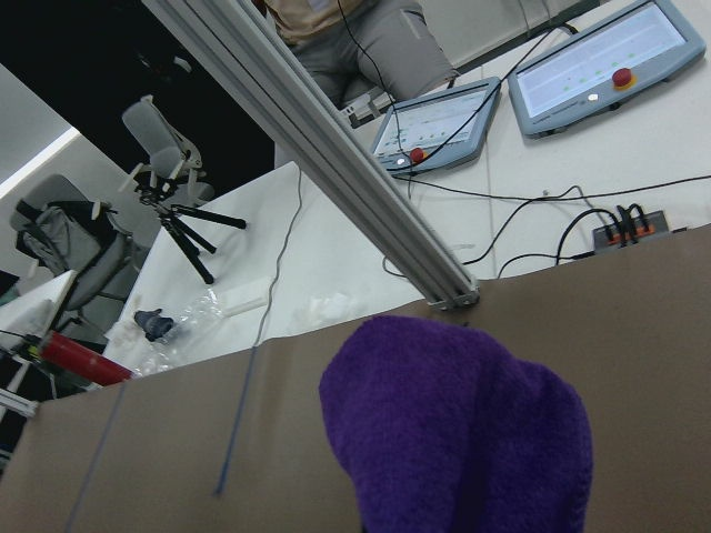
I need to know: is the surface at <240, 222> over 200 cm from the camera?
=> Nope.
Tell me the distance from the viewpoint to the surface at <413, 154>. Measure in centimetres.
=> The camera is separated from the surface at <413, 154> by 106.0 cm.
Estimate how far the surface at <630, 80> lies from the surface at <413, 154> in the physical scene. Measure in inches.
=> Taking depth into account, the surface at <413, 154> and the surface at <630, 80> are 15.9 in apart.
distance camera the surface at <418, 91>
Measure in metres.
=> From the viewpoint of this photo, the surface at <418, 91> is 1.318 m away.
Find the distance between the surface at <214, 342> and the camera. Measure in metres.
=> From the viewpoint of this photo, the surface at <214, 342> is 1.191 m away.
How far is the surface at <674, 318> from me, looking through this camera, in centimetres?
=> From where the picture was taken, the surface at <674, 318> is about 52.2 cm away.
